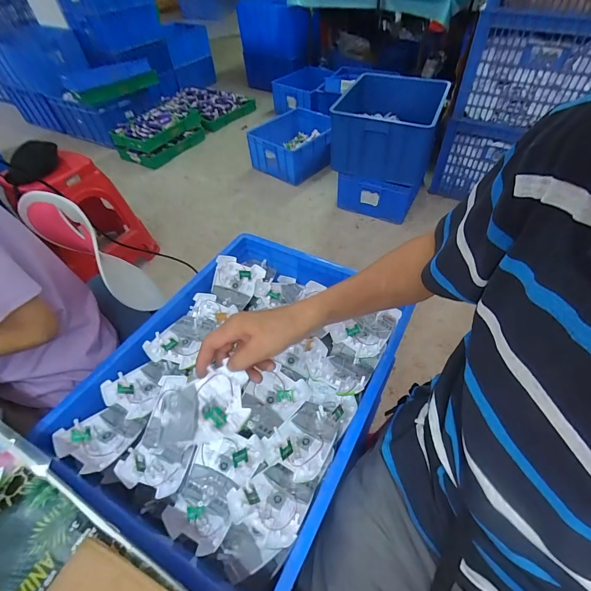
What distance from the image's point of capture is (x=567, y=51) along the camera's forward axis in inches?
51.94

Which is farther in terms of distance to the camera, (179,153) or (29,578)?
(179,153)

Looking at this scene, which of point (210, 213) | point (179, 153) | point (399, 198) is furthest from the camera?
point (179, 153)

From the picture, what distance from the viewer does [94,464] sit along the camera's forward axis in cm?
46.1

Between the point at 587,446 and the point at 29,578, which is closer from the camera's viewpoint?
the point at 587,446

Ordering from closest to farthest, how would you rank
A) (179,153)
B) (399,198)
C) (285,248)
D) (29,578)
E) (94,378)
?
1. (29,578)
2. (94,378)
3. (285,248)
4. (399,198)
5. (179,153)

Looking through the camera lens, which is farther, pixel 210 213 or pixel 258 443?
pixel 210 213

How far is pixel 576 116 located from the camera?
0.20 metres

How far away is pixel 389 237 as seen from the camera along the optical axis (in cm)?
176.5

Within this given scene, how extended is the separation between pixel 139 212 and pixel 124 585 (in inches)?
69.87

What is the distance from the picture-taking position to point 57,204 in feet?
2.09

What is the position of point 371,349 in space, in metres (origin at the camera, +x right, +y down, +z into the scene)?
(0.131, 0.094, 0.546)

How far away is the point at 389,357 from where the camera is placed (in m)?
0.52

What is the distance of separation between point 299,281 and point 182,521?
471mm

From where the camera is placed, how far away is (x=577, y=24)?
1.27 m

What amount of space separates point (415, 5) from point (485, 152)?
1.29 metres

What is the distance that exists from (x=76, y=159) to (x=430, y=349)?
5.220 feet

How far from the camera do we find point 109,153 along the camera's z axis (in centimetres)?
226.2

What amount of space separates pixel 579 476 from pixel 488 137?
183.8cm

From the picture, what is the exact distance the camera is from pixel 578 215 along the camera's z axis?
0.20 metres

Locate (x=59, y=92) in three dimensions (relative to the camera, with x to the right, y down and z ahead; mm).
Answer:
(-1415, -1218, 2090)

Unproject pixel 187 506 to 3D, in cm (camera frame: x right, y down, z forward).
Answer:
(-15.4, 30.3, 46.3)

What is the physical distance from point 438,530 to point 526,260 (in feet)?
1.05
